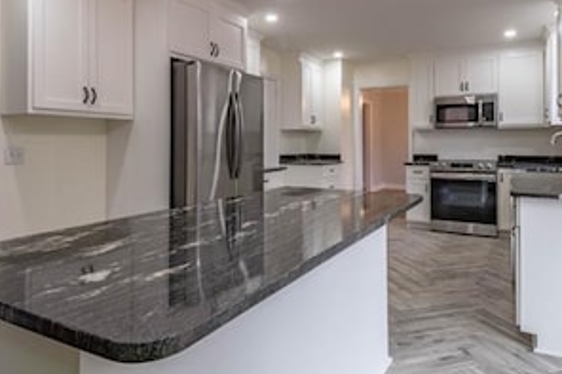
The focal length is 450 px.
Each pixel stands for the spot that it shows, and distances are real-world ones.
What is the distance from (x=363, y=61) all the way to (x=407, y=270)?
12.3 ft

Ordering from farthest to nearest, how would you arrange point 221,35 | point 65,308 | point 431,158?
point 431,158 > point 221,35 > point 65,308

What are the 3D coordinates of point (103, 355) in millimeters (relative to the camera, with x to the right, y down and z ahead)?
(-257, 239, 673)

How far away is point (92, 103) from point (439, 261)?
11.0 ft

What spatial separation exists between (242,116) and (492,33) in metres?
3.23

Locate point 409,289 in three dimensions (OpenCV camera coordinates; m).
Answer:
(0.99, 0.77, 3.60)

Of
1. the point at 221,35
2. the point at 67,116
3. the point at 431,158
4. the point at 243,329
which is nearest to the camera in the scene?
the point at 243,329

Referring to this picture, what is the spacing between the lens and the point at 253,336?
1187 millimetres

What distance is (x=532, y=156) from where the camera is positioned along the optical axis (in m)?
5.76

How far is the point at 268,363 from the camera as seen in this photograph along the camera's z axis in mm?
1266

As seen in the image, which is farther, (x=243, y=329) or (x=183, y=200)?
(x=183, y=200)

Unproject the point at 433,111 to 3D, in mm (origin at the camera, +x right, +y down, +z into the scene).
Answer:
(2045, -1052, 5981)

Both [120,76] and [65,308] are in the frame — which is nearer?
[65,308]

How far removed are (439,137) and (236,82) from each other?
12.6ft

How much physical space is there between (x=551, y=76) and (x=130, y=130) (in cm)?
404

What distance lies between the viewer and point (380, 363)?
7.45ft

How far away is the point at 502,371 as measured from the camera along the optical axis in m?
2.34

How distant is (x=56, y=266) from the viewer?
1081 mm

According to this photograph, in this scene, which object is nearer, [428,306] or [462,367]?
[462,367]

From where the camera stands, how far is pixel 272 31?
4.81m

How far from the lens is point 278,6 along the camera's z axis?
3.94 metres

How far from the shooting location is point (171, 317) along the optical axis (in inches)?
29.9

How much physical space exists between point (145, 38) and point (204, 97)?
0.63 meters
